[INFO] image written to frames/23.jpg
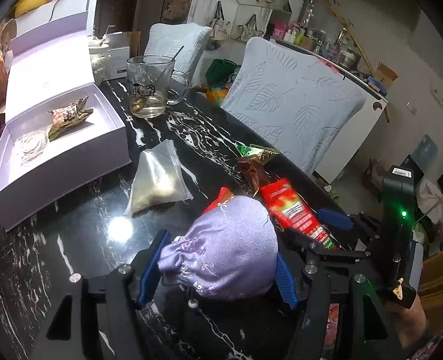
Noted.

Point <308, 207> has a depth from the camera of 24.4 centimeters.
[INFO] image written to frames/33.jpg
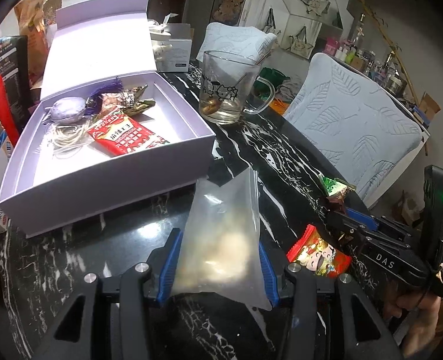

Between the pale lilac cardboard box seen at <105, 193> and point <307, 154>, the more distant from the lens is point <307, 154>.
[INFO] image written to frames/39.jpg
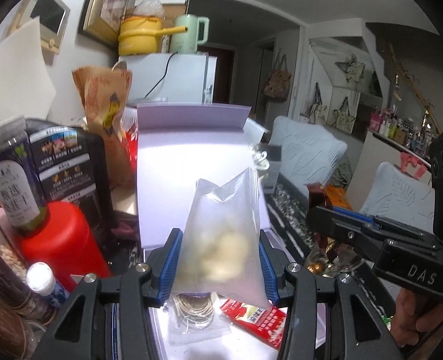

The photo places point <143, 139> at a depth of 31.0 centimeters.
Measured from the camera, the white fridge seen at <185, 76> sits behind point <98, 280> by 73.2 centimeters.
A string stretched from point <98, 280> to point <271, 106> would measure 255.7 centimeters.
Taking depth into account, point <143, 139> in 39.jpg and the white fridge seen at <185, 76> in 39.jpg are 66.1 centimeters apart.
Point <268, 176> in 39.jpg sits 50.0 centimeters from the camera.
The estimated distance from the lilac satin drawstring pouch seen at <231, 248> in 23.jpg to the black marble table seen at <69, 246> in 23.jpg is 17.1 centimeters.
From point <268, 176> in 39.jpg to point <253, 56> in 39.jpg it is 324.9 centimeters.
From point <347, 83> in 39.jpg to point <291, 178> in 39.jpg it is 221.1 centimeters.
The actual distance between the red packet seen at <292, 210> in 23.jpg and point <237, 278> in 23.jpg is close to 16.3 centimeters.
